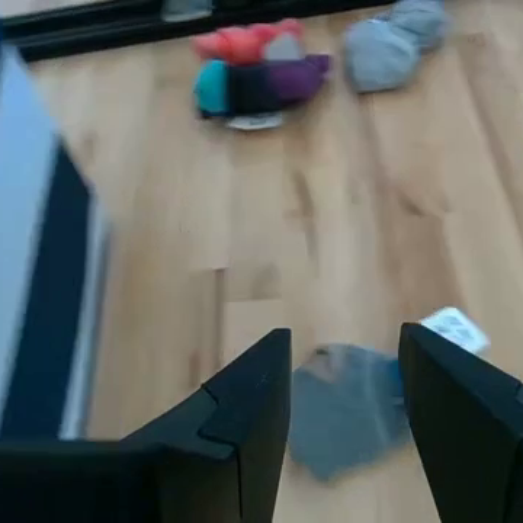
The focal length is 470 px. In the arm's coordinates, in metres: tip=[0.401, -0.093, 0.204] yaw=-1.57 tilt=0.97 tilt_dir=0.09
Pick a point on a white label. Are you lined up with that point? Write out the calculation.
White label: pixel (448, 321)
Spot straight below the gripper: (371, 503)
Gap right in the image ≈ 0.062 m
Gap up in the image ≈ 0.114 m
Image right, in the arm's axes = (cos(yaw), sin(yaw)) = (cos(-1.57), sin(-1.57)) = (0.001, -1.000)
Image up, in the arm's axes = (-sin(yaw), cos(yaw)) = (1.000, 0.001)
Move = gap right × image right + gap up × image up = 0.062 × (0.001, -1.000) + 0.114 × (1.000, 0.001) = (0.114, -0.062) m
Goal = tip + move = (0.401, -0.093) + (0.114, -0.062) = (0.515, -0.155) m
Length of the move = √(0.114² + (-0.062)²) = 0.130 m
Lined up (within 0.02 m)? 0.130 ≥ 0.02, so no
